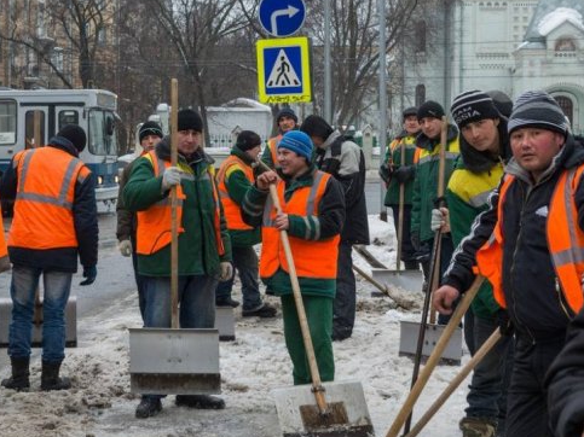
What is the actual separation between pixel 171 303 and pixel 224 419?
0.78 metres

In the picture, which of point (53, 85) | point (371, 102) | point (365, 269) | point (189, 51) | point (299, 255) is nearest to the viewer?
point (299, 255)

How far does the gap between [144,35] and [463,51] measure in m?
44.6

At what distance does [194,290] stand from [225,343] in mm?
1957

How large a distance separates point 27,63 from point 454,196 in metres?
55.5

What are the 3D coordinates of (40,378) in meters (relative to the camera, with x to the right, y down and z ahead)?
(-1.69, 1.08, 7.64)

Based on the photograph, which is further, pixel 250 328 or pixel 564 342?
pixel 250 328

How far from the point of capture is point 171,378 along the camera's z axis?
675cm

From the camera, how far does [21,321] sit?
730cm

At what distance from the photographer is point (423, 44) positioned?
1587 inches

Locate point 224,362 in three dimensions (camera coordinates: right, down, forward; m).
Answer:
(-0.49, 1.04, 8.23)

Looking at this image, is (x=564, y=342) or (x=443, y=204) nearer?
(x=564, y=342)

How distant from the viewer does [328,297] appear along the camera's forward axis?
657cm

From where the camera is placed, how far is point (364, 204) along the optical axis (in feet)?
32.8

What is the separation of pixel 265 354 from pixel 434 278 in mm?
2559

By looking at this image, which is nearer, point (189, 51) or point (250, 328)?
point (250, 328)

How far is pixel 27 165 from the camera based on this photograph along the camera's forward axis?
23.9ft

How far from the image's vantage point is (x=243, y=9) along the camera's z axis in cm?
3297

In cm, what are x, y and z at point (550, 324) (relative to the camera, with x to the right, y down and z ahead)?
(86, 35, 386)

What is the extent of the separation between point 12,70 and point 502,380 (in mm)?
59207

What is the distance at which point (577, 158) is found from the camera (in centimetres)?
390

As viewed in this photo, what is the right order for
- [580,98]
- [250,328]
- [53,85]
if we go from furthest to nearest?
[580,98], [53,85], [250,328]

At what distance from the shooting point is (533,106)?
13.5 ft
